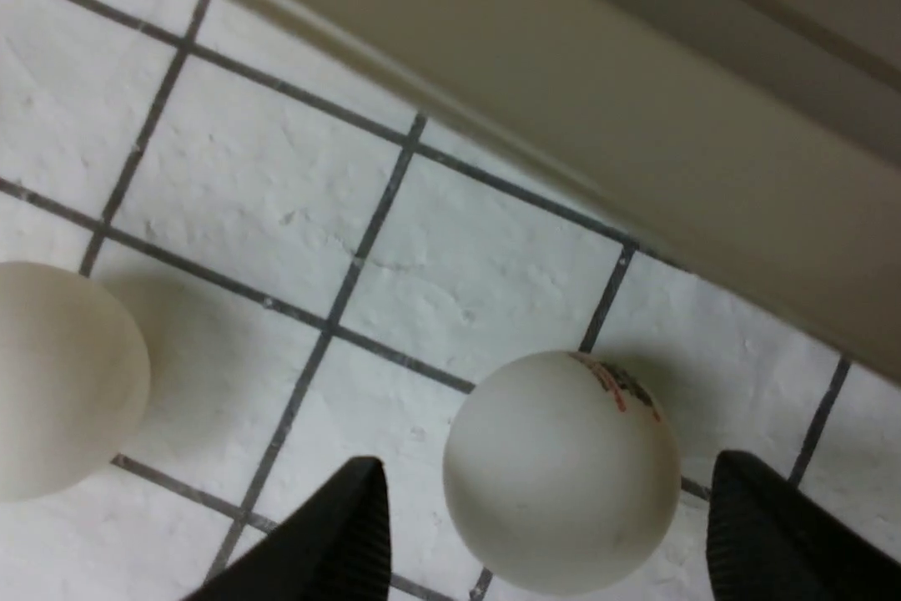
Question: From where this photo was taken, how far away is the white table tennis ball at (561,453), in cm?
Answer: 11.2

Question: how wide would u say the white table tennis ball at (561,453) is
Give it in cm.
Answer: 3.7

